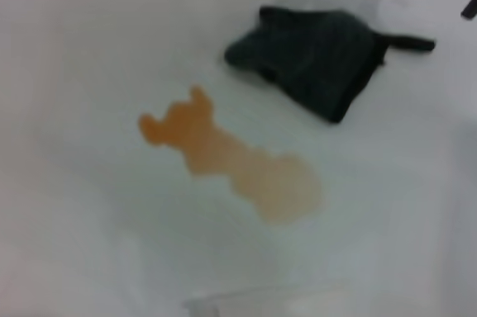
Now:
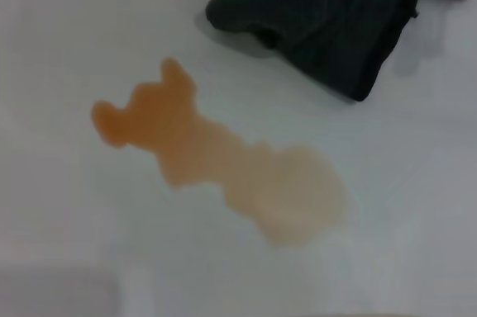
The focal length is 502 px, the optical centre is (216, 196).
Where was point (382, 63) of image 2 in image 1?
[353, 98]
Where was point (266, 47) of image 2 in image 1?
[268, 81]
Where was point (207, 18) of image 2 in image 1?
[225, 58]
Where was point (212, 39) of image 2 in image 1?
[227, 73]
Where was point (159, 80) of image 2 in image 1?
[188, 100]
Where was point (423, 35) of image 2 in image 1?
[390, 78]
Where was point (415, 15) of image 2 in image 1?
[383, 63]
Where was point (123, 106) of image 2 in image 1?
[161, 117]
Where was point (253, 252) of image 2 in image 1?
[251, 228]
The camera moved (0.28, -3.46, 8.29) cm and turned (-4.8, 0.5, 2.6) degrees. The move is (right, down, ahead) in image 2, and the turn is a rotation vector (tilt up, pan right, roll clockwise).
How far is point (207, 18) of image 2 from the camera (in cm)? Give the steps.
Same point in image 1: (225, 58)
Lens distortion: small
Corrected for the turn = (225, 58) rotated by (4.8, -0.5, -2.6) degrees = (213, 11)
Parallax in y = 11 - 18 = -7 px, too small to triangulate
Estimated depth: about 26.7 cm
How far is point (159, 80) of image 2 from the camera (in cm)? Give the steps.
Same point in image 1: (188, 100)
Lens distortion: small
Corrected for the turn = (188, 100) rotated by (4.8, -0.5, -2.6) degrees = (178, 57)
Parallax in y = 57 - 80 = -23 px
Pixels from centre = 57 - 196 = -139 px
Depth = (focal length * move down - pixels from centre * move ahead) / parallax = (502 * (-3.46) - (-139) * 8.29) / (-23) = (-1736.92 - (-1152.31)) / (-23) = -584.61 / (-23) = 25.4 cm
